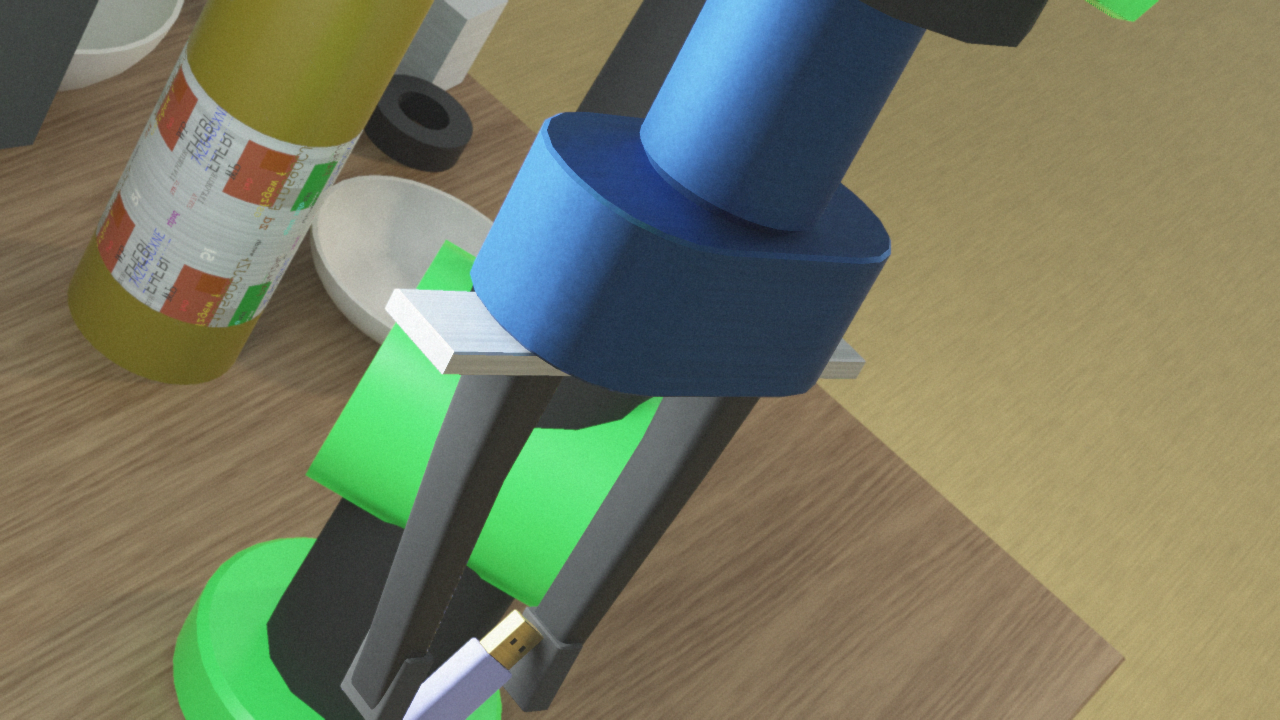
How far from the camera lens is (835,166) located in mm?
562

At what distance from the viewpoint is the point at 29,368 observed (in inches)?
47.76

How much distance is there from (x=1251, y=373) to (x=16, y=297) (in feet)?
7.109

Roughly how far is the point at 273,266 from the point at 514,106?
1.575m

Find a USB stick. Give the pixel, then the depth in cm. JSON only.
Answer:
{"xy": [474, 672], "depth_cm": 63.6}

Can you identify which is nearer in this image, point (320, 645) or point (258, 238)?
point (320, 645)

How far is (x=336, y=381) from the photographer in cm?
131.3

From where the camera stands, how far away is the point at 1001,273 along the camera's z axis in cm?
303.1

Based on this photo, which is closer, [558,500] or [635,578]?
[558,500]

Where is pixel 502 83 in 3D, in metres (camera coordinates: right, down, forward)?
(-0.146, -0.294, 2.803)

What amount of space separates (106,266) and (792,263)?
0.719m

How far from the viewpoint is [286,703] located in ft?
3.584

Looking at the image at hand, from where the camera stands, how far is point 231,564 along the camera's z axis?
1.135 metres

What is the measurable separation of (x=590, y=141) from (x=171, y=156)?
65.0 centimetres

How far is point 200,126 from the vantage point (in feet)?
3.828

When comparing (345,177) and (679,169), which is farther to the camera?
(345,177)

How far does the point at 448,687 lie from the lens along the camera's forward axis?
634 millimetres

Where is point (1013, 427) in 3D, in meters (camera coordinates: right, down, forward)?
(0.398, 0.072, 2.806)
